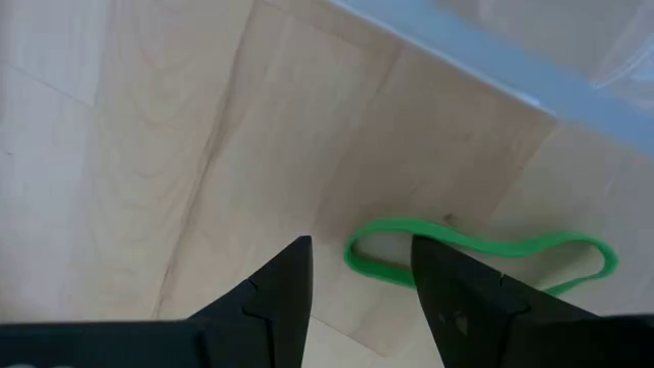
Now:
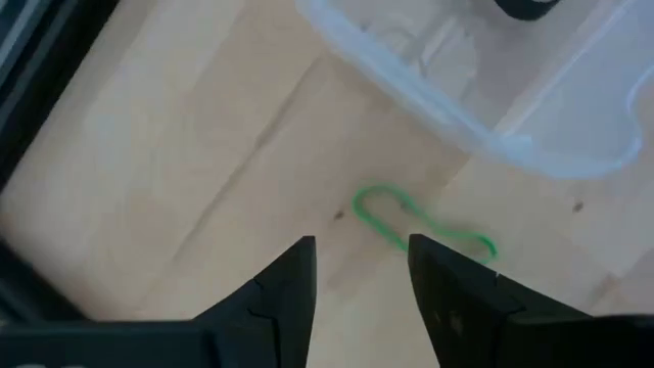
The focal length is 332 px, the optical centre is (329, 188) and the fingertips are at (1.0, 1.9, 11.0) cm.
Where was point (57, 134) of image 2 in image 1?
out of view
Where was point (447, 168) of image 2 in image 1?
[522, 143]
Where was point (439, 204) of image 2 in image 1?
[499, 208]
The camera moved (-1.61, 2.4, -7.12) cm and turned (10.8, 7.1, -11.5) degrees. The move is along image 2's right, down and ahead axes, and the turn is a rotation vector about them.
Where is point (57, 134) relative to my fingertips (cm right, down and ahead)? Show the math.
Match in image 1: out of view, so can't triangulate
Depth by eye ≈ 20.2 cm
Right of the camera ≈ -16.8 cm
Down from the camera ≈ -3.3 cm
Offset = (right, down, depth) - fingertips = (-16.8, -3.3, 20.2) - (1.0, 1.9, 11.0) = (-17.8, -5.2, 9.2) cm
Between the fingers? no
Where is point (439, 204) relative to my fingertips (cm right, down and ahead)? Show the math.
Match in image 1: (499, 208)
Lens distortion: small
Corrected for the turn = (499, 208) rotated by (-10.8, -7.1, 11.5) degrees = (442, 299)
Disparity in y = 299 - 204 = 95 px
Pixels from centre = 299 - 188 = 111 px
Depth = (focal length · move down - pixels from centre · move ahead) / disparity = (332 · 2.4 - 111 · (-7.12)) / 95 = (796.8 - (-790.32)) / 95 = 1587.12 / 95 = 16.7 cm
Right of the camera = (x - centre x) · depth / focal length = (439 - 329) · 16.7 / 332 = 5.5 cm
Down from the camera = (y - centre y) · depth / focal length = (204 - 188) · 16.7 / 332 = 0.8 cm
Offset = (right, down, depth) - fingertips = (5.5, 0.8, 16.7) - (1.0, 1.9, 11.0) = (4.5, -1.1, 5.7) cm
Between the fingers? no
